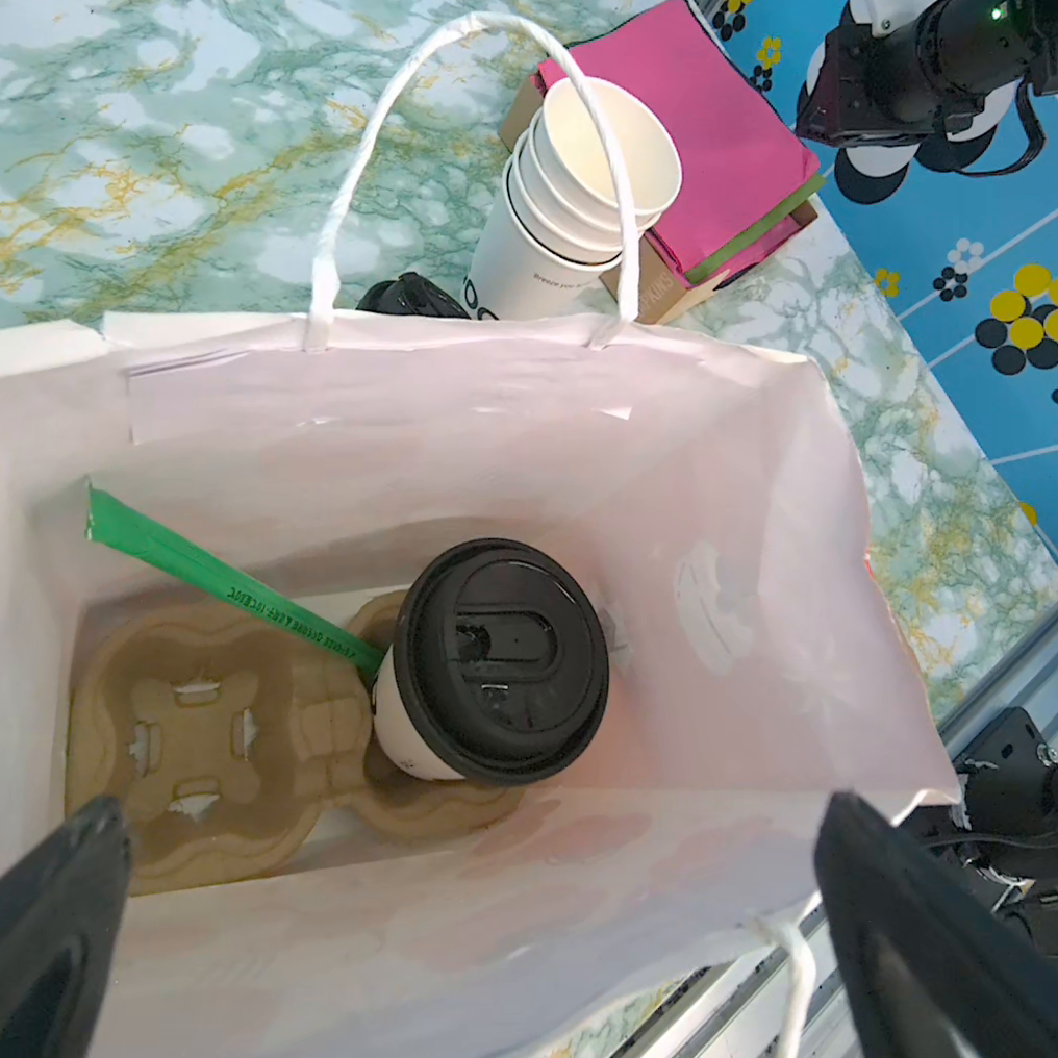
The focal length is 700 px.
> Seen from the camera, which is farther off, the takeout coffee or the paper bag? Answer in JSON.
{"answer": "takeout coffee"}
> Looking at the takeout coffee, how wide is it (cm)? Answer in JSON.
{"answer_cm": 8.7}
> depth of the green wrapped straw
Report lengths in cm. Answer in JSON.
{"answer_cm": 23.6}
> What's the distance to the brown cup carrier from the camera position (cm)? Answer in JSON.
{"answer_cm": 33.5}
